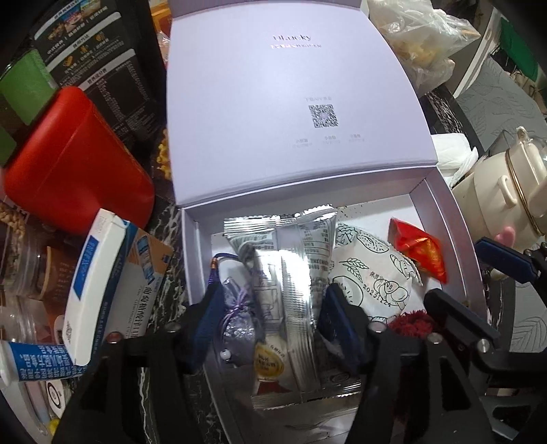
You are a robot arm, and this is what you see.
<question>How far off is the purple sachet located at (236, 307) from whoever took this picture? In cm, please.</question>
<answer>12.7 centimetres</answer>
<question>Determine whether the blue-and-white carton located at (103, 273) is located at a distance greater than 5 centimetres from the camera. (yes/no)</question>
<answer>yes</answer>
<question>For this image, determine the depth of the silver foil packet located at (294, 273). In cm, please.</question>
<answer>9.4 centimetres</answer>
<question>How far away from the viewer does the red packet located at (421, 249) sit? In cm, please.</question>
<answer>14.0 centimetres</answer>
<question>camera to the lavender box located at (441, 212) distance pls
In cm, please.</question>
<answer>15.1 centimetres</answer>
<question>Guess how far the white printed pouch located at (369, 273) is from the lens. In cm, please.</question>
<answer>12.6 centimetres</answer>
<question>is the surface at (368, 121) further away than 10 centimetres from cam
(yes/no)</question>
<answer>yes</answer>
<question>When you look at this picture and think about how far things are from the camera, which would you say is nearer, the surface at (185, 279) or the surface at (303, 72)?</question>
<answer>the surface at (303, 72)</answer>
